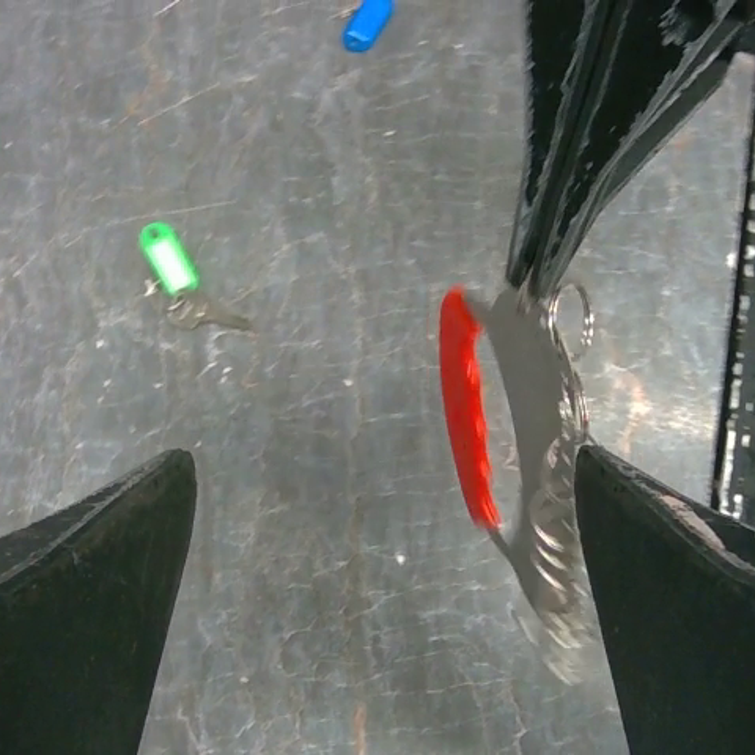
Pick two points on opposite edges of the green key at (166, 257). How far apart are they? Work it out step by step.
Real size ≈ 4.7 cm
Edge pixels: (149, 225), (186, 292)
Size in the image = √((186 − 149)² + (292 − 225)²) = 77 px
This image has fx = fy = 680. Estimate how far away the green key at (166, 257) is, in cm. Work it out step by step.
Depth = focal length × real size / size in the image = 680 × 4.7 / 77 = 41.5 cm
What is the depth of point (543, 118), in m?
0.15
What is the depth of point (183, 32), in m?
0.47
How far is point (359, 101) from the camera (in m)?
0.45
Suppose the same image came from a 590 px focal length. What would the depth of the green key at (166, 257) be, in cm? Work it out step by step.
Depth = focal length × real size / size in the image = 590 × 4.7 / 77 = 36.0 cm
